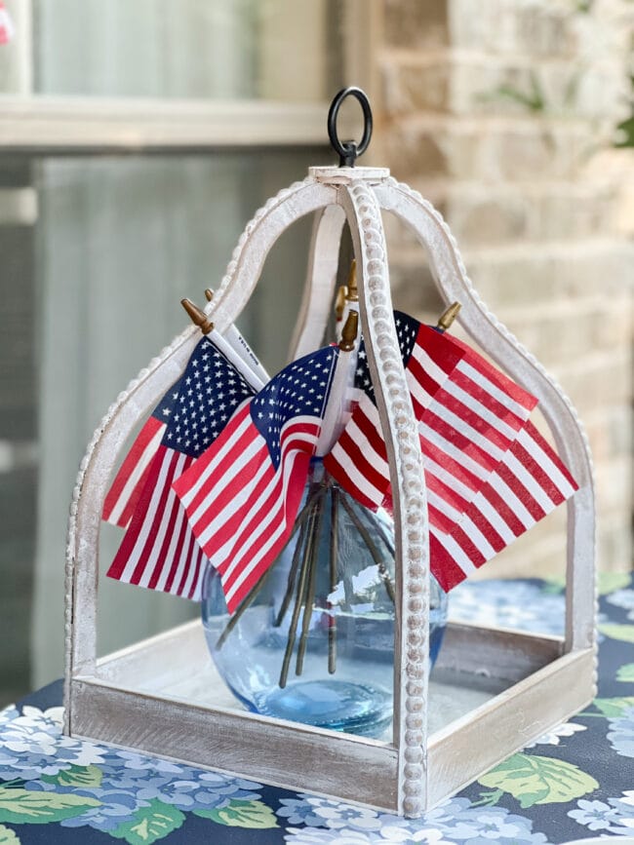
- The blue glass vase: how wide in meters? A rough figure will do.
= 0.2
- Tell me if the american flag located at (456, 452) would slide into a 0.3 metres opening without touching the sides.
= Yes.
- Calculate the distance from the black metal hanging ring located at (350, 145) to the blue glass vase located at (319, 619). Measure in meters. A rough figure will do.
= 0.4
